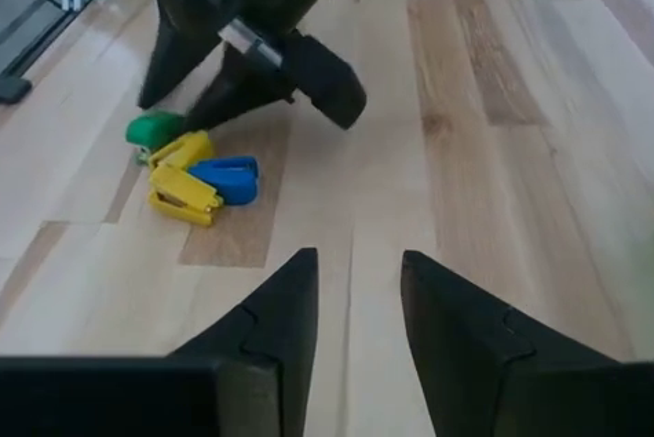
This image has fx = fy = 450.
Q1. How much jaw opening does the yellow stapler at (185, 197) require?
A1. 2.7 centimeters

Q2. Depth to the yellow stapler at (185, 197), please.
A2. 24.2 centimeters

